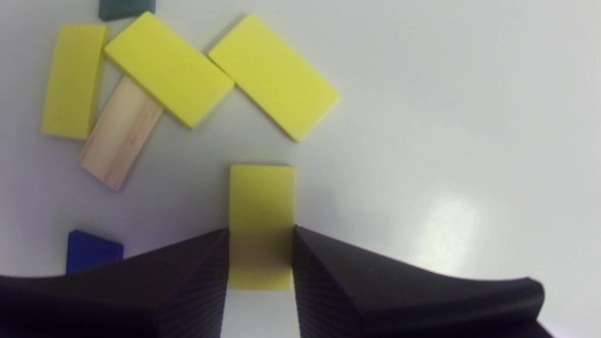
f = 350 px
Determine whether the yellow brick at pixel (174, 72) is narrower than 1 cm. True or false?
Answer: false
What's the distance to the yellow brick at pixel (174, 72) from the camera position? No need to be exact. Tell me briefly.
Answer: 11 cm.
